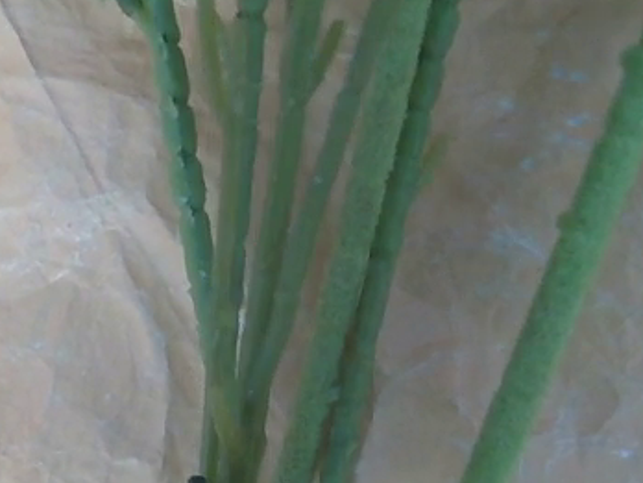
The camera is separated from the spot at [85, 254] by 0.13 meters.
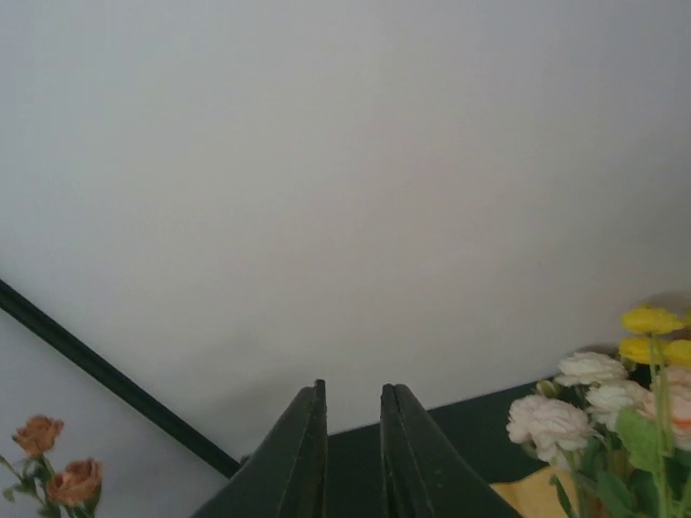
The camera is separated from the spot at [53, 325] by 0.79 meters.
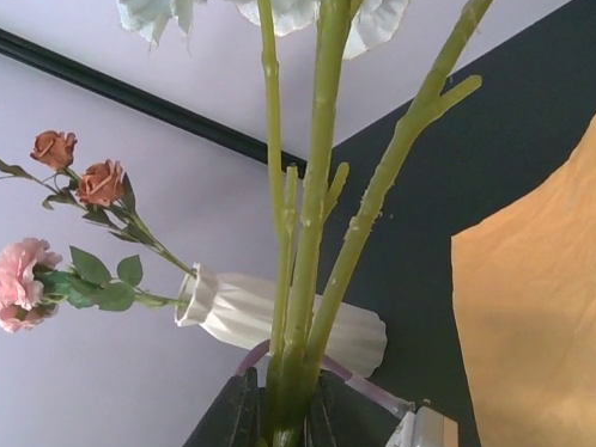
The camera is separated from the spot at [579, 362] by 0.34 meters.
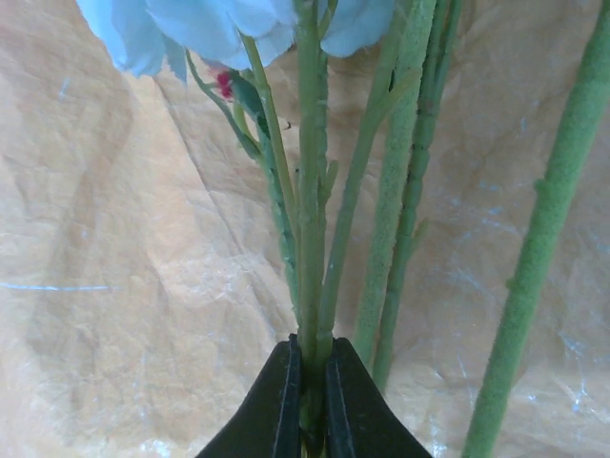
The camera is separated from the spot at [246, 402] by 0.06 meters.
